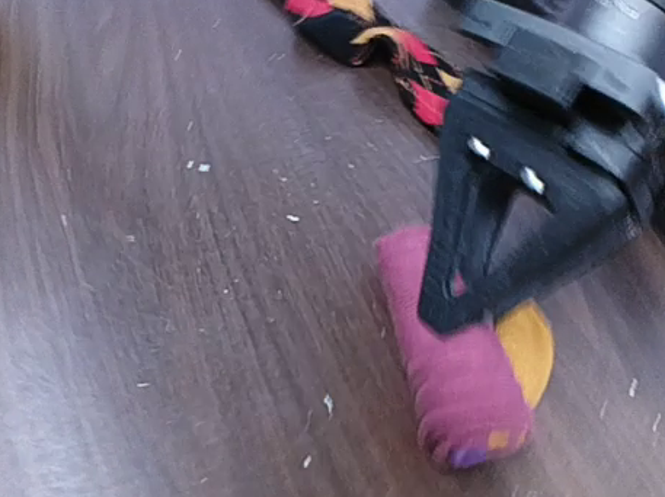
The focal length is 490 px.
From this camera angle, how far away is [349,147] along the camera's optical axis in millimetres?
256

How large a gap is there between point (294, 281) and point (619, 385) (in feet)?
0.523

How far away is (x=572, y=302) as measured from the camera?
8.84 inches

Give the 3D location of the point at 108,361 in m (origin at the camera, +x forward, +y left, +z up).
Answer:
(0.163, 0.081, -0.040)

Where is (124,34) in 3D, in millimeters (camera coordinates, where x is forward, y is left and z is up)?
(284, 137, 141)

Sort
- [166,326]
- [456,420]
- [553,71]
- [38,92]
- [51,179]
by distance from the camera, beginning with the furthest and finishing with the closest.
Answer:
[38,92] > [51,179] > [166,326] > [456,420] > [553,71]

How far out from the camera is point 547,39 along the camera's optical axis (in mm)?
117

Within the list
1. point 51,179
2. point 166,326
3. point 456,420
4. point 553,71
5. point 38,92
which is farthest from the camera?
point 38,92

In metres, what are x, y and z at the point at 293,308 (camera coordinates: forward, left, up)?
(0.192, 0.015, -0.024)

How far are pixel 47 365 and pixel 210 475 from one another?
7.2 cm

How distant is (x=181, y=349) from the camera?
0.172 m

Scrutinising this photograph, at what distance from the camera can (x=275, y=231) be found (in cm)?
21.3

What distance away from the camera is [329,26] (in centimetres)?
30.3

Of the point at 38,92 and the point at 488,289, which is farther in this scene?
the point at 38,92

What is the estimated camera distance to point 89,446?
0.143 metres

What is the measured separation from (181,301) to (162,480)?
68 millimetres

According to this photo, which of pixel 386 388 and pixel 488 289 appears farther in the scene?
pixel 386 388

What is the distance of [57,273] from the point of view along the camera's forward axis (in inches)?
7.02

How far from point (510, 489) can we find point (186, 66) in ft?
0.902

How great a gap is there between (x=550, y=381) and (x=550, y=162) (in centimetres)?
11.1

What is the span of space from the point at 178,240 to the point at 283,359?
6.8 cm

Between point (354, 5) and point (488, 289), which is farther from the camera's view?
point (354, 5)

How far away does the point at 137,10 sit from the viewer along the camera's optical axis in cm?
30.4
